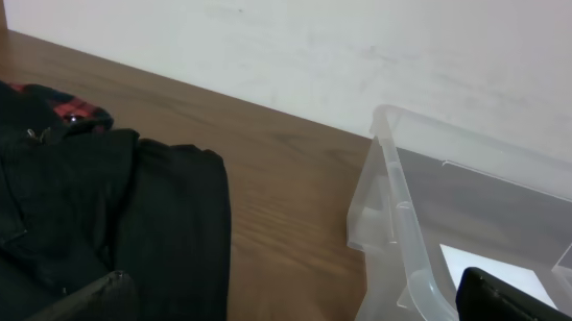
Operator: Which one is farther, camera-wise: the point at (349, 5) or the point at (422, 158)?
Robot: The point at (349, 5) is deeper.
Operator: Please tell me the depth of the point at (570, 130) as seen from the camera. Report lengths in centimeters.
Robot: Somewhere near 58.8 centimetres.
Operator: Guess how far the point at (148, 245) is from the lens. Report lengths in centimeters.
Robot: I'd say 24.3 centimetres.
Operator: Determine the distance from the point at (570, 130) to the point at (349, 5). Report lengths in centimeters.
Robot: About 45.0 centimetres.
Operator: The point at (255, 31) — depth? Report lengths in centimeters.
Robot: The camera is 56.3 centimetres from the point at (255, 31).
